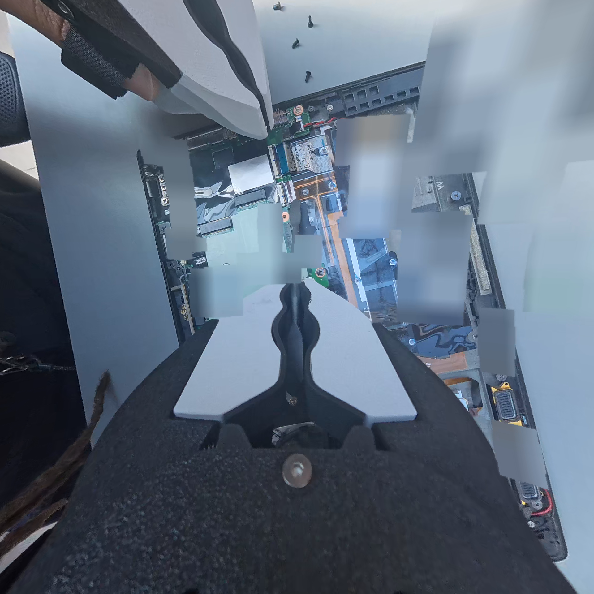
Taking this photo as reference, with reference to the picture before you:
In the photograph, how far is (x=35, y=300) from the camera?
0.681 ft

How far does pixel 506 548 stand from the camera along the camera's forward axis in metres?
0.041

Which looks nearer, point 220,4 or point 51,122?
point 220,4

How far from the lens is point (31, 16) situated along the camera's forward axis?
0.098 m

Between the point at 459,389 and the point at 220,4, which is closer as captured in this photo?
the point at 220,4

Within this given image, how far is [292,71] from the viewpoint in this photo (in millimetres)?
177

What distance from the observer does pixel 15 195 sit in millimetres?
285

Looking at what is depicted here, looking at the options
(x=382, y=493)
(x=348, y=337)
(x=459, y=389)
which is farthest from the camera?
(x=459, y=389)

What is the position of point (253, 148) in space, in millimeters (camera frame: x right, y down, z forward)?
(-30, -101, 170)

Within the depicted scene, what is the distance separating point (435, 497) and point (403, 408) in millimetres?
21

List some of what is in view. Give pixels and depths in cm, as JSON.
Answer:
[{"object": "laptop", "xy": [379, 96], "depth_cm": 16.3}, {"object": "small green corner board", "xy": [297, 110], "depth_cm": 16.7}]

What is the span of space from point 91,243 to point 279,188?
15.4cm

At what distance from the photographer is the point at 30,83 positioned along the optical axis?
199 millimetres

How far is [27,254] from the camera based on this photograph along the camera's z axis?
0.218 m

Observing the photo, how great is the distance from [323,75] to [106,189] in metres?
0.182

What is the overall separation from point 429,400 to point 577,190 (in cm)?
19.3

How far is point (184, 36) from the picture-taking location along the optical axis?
4.08 inches

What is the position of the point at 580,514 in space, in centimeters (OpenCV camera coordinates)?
(18.0, 13.8, 15.8)
